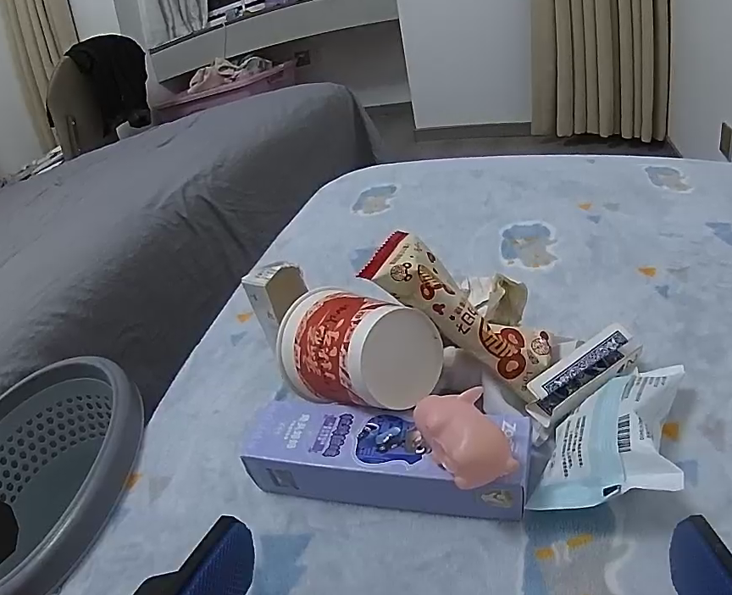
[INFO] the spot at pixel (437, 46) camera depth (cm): 200.4
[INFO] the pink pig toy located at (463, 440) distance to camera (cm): 21.0
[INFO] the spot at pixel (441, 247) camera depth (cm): 47.5
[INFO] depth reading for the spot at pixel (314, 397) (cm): 30.3
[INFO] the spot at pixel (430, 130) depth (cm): 224.2
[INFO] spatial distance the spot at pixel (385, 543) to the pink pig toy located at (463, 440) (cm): 7.6
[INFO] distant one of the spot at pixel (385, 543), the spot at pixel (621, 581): spot at pixel (385, 543)
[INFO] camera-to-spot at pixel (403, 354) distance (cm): 26.5
